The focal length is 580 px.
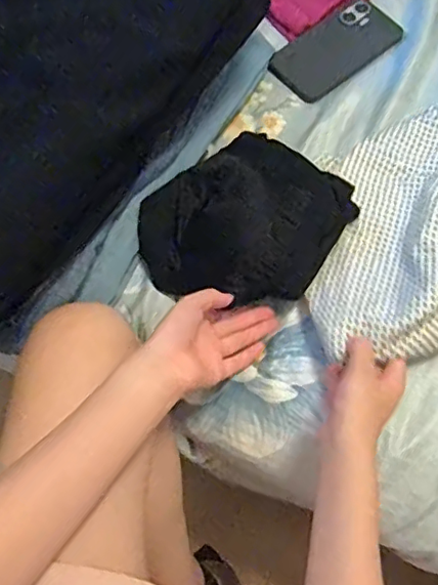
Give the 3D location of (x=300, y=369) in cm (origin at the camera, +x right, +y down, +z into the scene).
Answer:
(7.7, 7.3, 53.2)

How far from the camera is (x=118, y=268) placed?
573 millimetres

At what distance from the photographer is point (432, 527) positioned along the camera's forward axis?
504 mm

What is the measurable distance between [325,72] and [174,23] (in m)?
0.228

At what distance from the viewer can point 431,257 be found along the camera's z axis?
517 millimetres

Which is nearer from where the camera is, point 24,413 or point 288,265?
point 24,413

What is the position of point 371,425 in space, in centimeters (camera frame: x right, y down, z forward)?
(12.4, 10.8, 44.9)

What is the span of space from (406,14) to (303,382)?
496mm

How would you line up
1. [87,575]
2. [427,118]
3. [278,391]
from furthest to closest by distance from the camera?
[427,118] → [278,391] → [87,575]

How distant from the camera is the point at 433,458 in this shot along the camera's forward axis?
50.0 cm

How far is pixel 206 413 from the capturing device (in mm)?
566

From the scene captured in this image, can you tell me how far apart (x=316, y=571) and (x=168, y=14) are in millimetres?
483

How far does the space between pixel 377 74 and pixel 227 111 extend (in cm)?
19.4

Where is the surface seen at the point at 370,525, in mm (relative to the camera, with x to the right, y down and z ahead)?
(108, 165, 388)

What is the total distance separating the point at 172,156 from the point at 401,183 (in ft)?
0.767

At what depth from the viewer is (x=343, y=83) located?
69.0 cm

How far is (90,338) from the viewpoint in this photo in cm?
50.2

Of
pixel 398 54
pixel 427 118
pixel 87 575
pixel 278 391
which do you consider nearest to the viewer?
pixel 87 575

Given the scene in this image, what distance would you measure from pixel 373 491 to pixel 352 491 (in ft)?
0.049

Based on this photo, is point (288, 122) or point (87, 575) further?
point (288, 122)

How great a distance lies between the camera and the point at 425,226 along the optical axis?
543 millimetres

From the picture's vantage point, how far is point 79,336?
50.0cm

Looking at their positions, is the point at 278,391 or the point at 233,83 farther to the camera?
the point at 233,83
